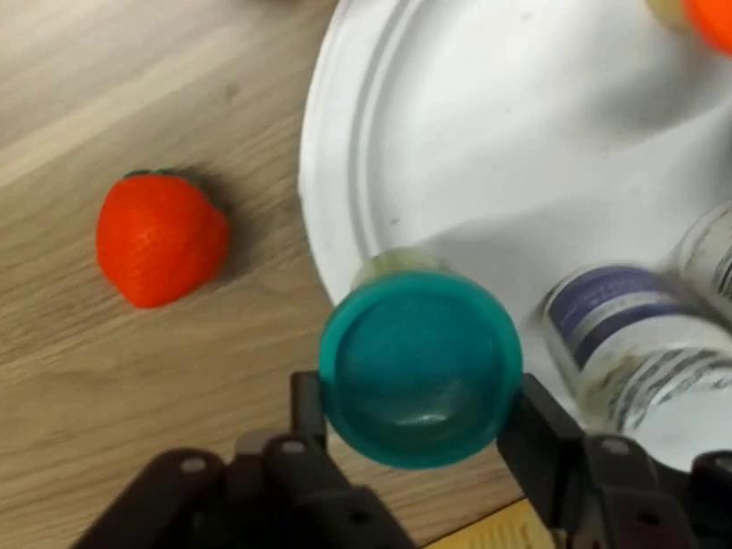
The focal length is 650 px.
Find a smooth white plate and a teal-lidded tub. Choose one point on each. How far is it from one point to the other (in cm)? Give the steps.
Smooth white plate: pixel (488, 150), depth ≈ 22.6 cm
Teal-lidded tub: pixel (421, 365), depth ≈ 16.5 cm
Difference across the image ≈ 7.9 cm
Depth difference = 22.6 - 16.5 = 6.1 cm
Straight-line distance = √(difference across the image² + depth difference²) = √(7.9² + 6.1²) = 10.0 cm
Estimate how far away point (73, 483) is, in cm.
31.6
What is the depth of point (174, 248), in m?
0.215
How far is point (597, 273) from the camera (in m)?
0.230
